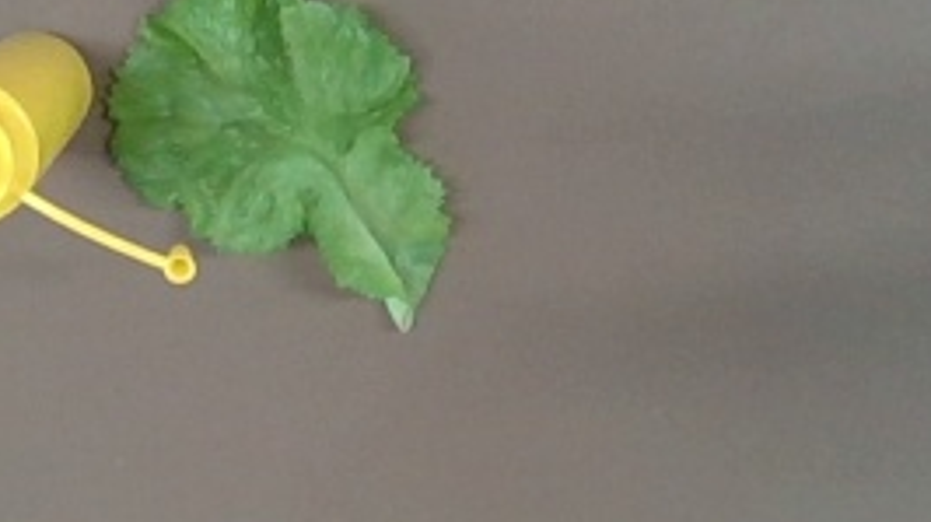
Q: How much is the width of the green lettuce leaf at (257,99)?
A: About 14.0 centimeters.
